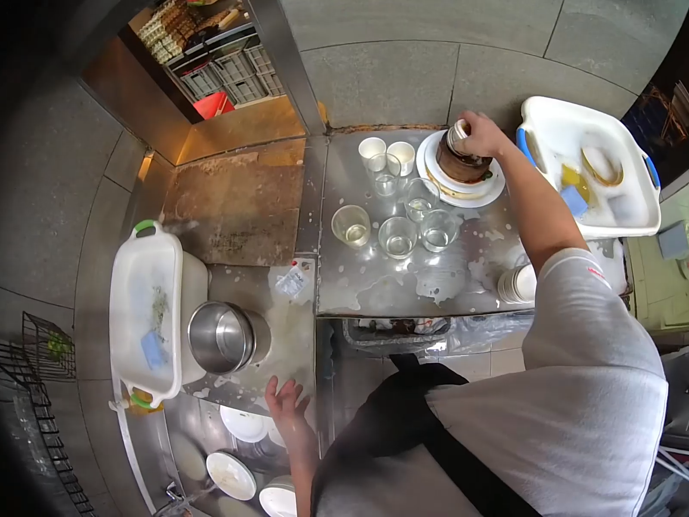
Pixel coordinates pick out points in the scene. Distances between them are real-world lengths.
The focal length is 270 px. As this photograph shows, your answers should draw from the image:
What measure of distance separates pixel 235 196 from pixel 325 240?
1.057 ft

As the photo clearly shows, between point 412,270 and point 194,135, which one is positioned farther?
point 194,135

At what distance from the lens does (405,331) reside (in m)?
0.909

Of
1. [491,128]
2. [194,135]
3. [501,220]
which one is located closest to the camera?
[491,128]

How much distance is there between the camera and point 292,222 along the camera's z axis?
664 millimetres

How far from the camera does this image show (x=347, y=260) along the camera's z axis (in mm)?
623

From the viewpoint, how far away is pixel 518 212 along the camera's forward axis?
1.173 feet

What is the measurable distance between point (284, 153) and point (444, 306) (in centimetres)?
59.9

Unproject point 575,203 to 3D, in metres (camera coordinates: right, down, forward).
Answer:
(0.504, -0.119, 0.409)

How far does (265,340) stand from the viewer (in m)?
0.624

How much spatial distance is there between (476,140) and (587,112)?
429mm

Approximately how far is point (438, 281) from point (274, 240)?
411mm

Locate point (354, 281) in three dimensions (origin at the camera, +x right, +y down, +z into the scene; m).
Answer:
(0.023, 0.052, 0.606)

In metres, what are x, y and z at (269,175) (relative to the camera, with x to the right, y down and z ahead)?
(-0.218, -0.234, 0.713)

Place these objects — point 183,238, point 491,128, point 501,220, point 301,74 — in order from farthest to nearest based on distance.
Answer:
point 183,238
point 501,220
point 301,74
point 491,128

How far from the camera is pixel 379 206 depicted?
0.657 metres

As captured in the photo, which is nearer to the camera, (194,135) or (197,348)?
(197,348)

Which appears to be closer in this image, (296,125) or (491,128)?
(491,128)

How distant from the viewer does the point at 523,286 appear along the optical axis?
1.379 feet

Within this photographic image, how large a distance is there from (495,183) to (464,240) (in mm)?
170

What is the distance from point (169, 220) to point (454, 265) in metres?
0.890

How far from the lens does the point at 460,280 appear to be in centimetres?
55.7

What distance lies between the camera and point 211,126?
2.786ft
